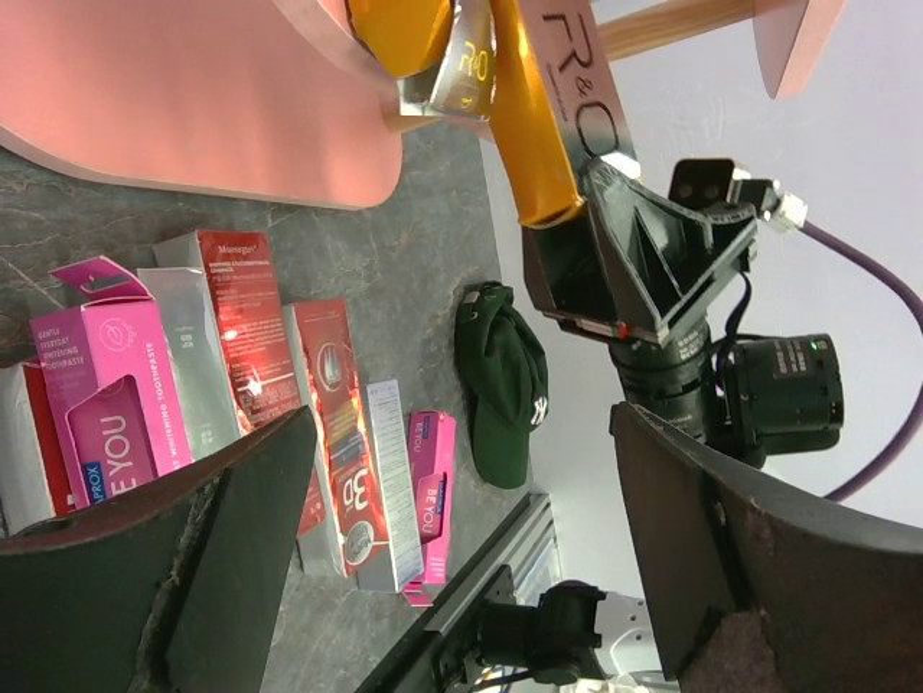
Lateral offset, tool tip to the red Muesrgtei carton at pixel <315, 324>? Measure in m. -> 0.105 meters left
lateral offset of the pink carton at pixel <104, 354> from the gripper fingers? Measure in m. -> 0.144 meters left
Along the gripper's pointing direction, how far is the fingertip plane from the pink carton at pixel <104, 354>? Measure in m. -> approx. 0.061 meters
